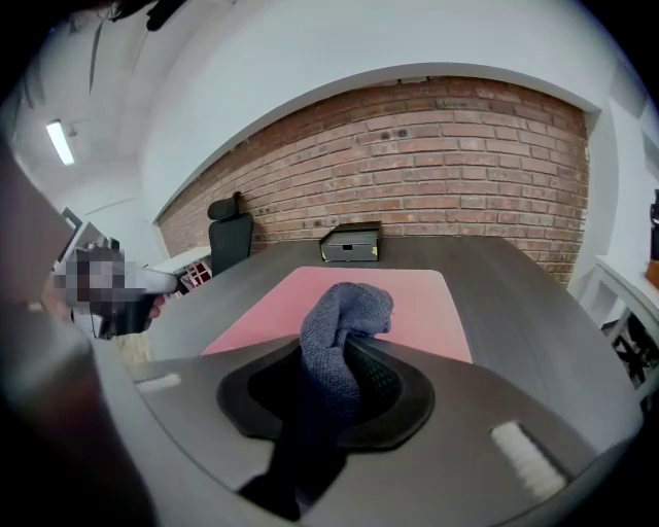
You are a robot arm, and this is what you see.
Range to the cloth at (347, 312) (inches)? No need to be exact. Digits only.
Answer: 4
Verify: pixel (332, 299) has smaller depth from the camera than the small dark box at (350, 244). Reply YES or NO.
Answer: YES
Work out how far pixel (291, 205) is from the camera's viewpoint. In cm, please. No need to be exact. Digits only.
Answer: 84
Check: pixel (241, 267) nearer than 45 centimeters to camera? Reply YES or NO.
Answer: NO
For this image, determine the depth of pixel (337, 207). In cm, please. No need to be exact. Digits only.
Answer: 74
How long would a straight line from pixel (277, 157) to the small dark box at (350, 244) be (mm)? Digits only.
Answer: 672
